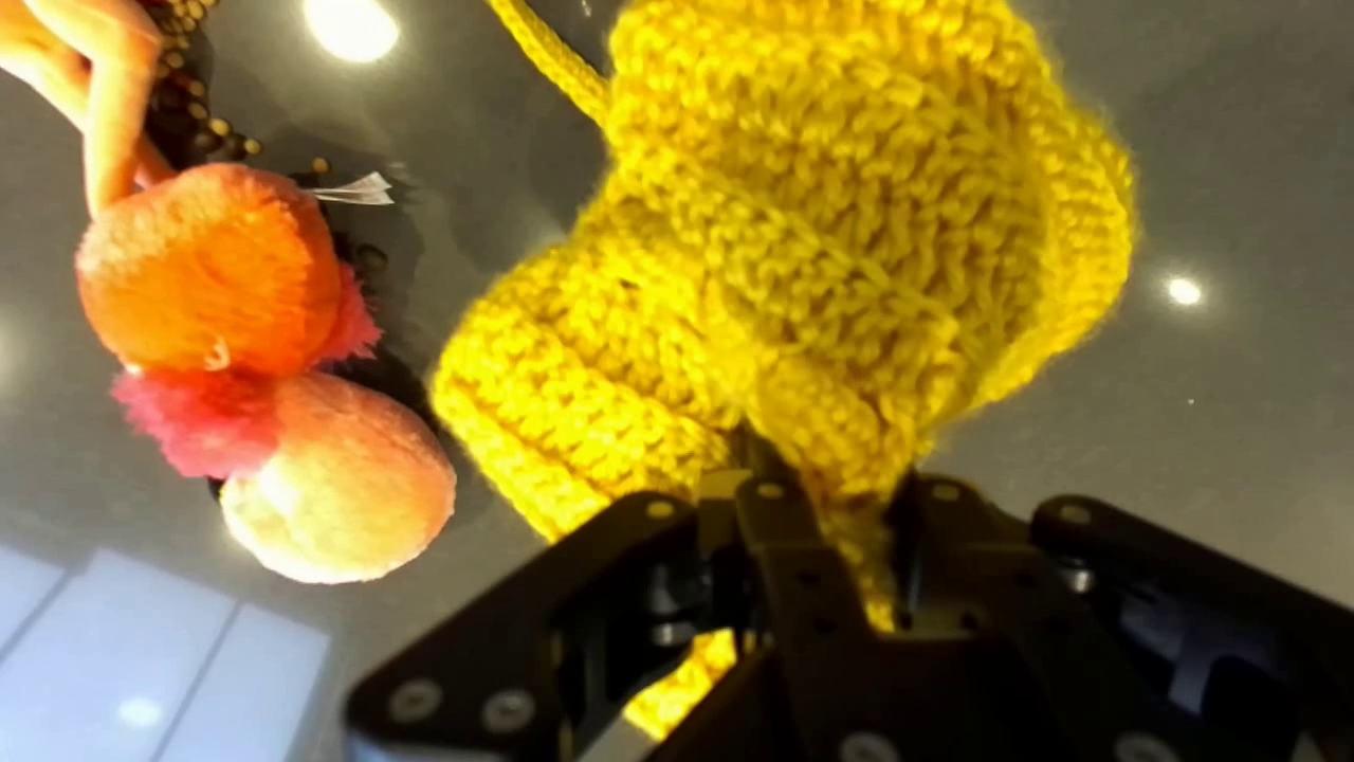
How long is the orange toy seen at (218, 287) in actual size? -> 6.0 inches end to end.
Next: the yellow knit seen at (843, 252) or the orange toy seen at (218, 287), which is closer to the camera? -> The yellow knit is in front.
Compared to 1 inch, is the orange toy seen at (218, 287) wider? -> yes
